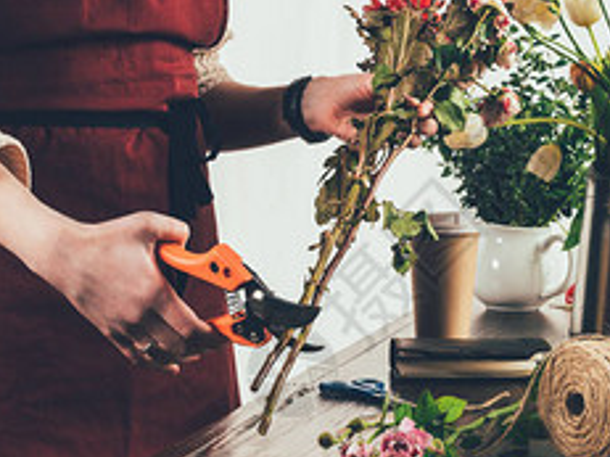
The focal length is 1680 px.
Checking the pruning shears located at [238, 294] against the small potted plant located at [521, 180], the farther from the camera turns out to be the small potted plant.
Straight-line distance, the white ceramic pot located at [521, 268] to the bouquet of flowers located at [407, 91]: 0.84 m.
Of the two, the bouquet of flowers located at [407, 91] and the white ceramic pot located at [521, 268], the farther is the white ceramic pot.
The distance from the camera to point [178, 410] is 1.86 m.
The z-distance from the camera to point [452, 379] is 1.79 m.
